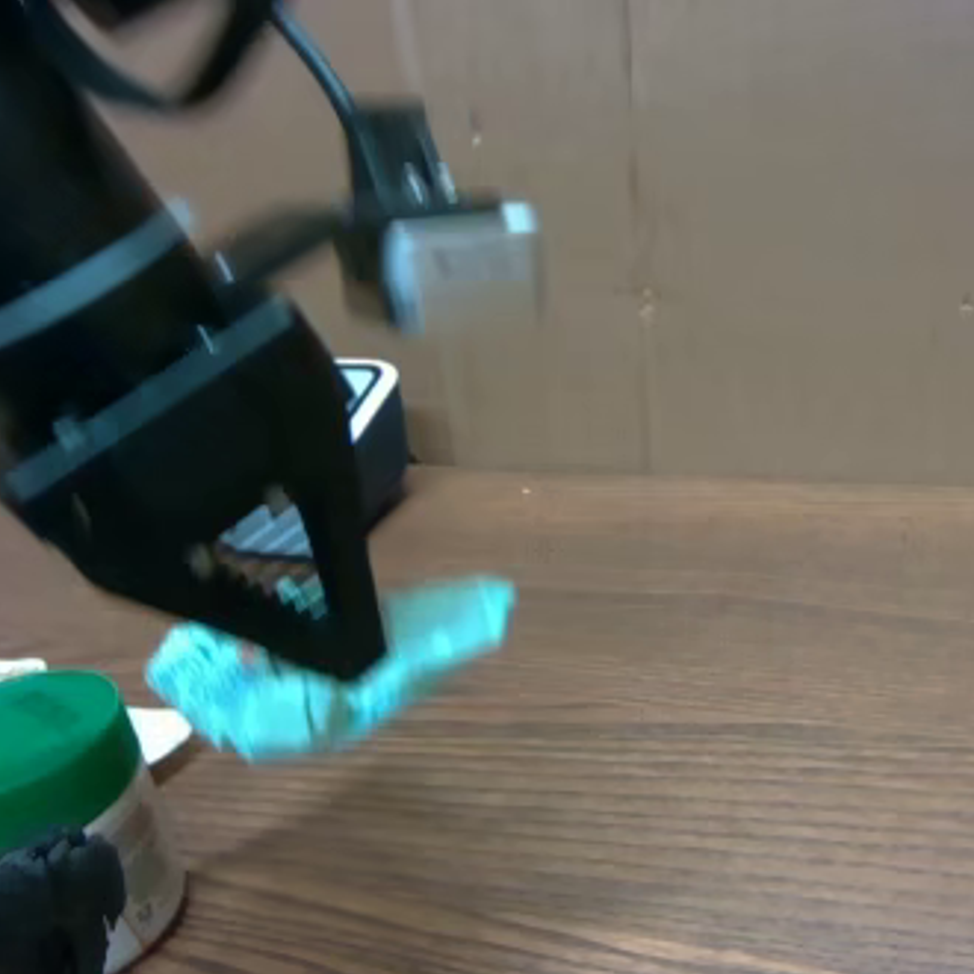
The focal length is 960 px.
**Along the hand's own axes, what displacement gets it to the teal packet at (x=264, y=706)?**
left by 0.096 m, down by 0.085 m and forward by 0.148 m

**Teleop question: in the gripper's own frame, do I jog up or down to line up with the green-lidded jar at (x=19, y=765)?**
down

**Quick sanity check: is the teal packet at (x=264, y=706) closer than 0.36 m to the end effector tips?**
yep

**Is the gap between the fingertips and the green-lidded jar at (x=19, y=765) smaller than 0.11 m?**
nope

